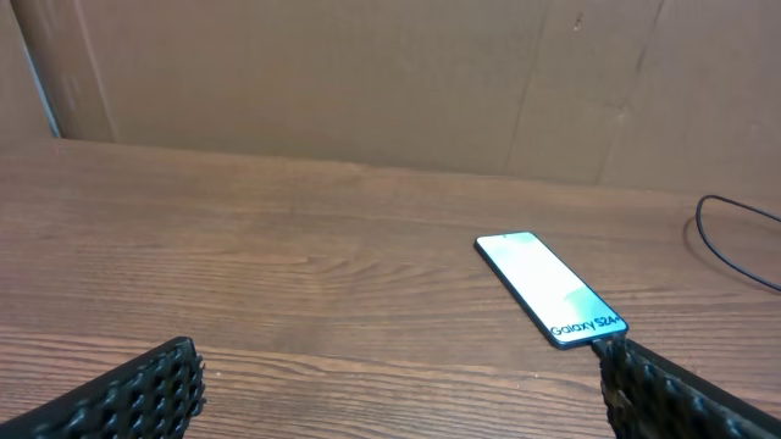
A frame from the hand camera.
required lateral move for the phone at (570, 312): right
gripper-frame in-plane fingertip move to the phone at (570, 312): right 15.8 cm, down 15.3 cm
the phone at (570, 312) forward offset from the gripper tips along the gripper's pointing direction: 20.6 cm
